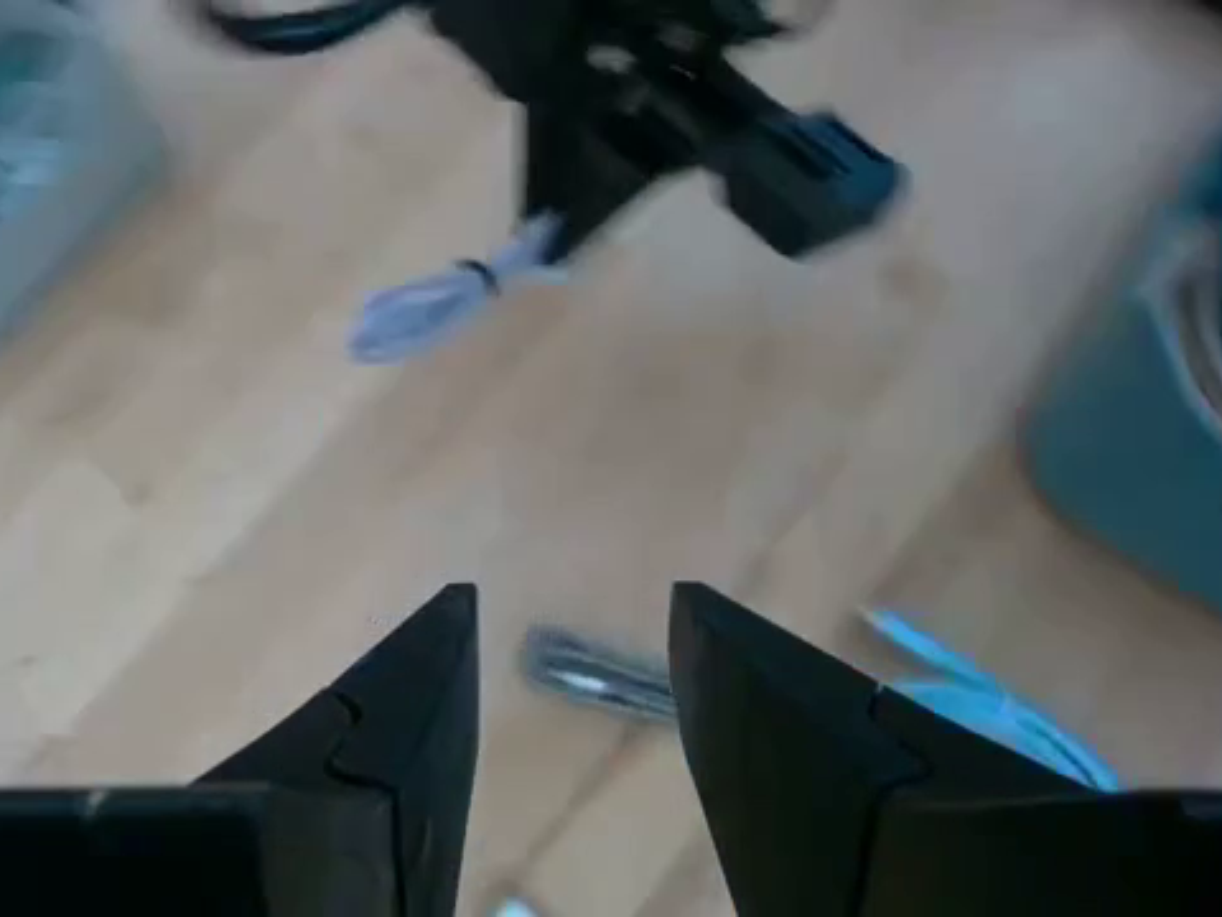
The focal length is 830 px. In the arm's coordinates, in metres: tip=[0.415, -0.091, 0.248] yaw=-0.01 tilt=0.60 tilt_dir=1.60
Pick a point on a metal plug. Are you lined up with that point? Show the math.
Metal plug: pixel (594, 668)
Going straight down, the gripper lands at: (539, 658)
Offset right in the picture ≈ 0.023 m
Offset up in the picture ≈ -0.005 m
Picture right, in the arm's axes = (cos(yaw), sin(yaw)) = (cos(-0.01), sin(-0.01)) = (1.000, -0.010)
Picture up, in the arm's axes = (-sin(yaw), cos(yaw)) = (0.010, 1.000)
Move = offset right × picture right + offset up × picture up = 0.023 × (1.000, -0.010) + (-0.005) × (0.010, 1.000) = (0.023, -0.005) m
Goal = tip + move = (0.415, -0.091) + (0.023, -0.005) = (0.438, -0.096) m
Distance to move = √(0.023² + (-0.005)²) = 0.024 m
Lined up (within 0.02 m)? 0.024 ≥ 0.02, so no
